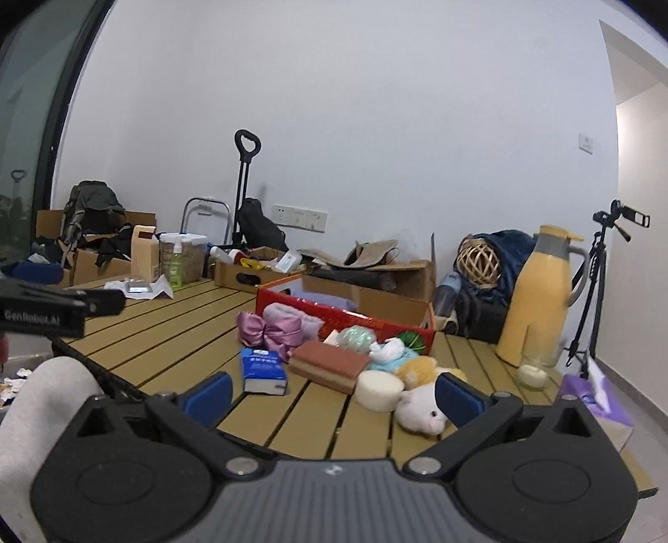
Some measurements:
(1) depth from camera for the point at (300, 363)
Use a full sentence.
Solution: The point at (300, 363) lies at roughly 42.5 cm from the camera.
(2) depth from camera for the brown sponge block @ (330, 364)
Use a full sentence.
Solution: The brown sponge block @ (330, 364) lies at roughly 41.5 cm from the camera.
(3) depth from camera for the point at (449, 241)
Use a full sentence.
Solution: The point at (449, 241) lies at roughly 122.4 cm from the camera.
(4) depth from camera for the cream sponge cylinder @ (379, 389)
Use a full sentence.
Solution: The cream sponge cylinder @ (379, 389) lies at roughly 37.0 cm from the camera.
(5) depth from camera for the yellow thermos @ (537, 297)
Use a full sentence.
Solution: The yellow thermos @ (537, 297) lies at roughly 53.9 cm from the camera.
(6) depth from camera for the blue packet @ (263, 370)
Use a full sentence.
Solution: The blue packet @ (263, 370) lies at roughly 36.4 cm from the camera.
